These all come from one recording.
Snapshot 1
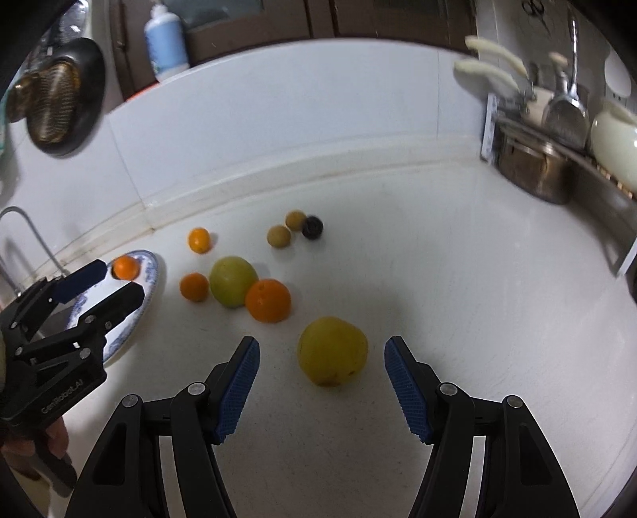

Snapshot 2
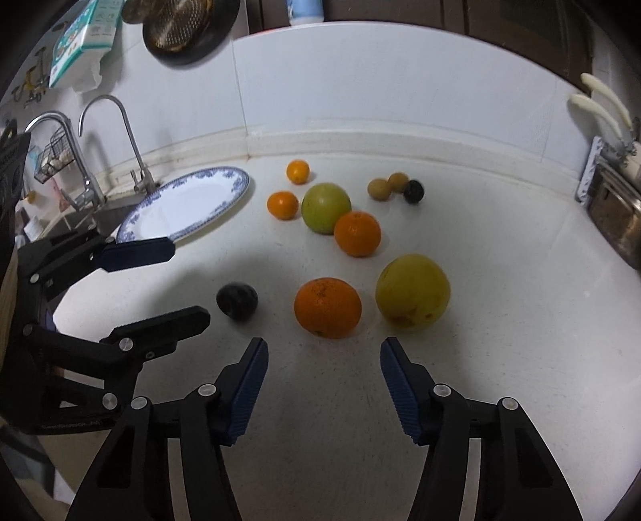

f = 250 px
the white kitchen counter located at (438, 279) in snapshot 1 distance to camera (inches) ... 8.9
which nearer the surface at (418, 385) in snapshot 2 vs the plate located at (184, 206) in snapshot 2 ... surface at (418, 385) in snapshot 2
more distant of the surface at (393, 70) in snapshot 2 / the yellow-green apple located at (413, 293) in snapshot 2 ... surface at (393, 70) in snapshot 2
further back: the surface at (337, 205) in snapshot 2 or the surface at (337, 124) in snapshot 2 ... surface at (337, 124) in snapshot 2
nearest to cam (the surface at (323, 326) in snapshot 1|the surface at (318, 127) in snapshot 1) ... surface at (323, 326) in snapshot 1
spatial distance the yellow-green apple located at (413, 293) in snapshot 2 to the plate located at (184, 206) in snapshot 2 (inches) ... 12.6
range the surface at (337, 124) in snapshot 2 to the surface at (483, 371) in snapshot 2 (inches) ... 16.1
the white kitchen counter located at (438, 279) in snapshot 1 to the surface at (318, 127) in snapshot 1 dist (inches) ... 11.8
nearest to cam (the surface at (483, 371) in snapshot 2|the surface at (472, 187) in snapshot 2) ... surface at (483, 371) in snapshot 2
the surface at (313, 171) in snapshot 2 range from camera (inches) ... 13.6
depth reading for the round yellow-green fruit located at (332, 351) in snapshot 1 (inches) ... 5.7
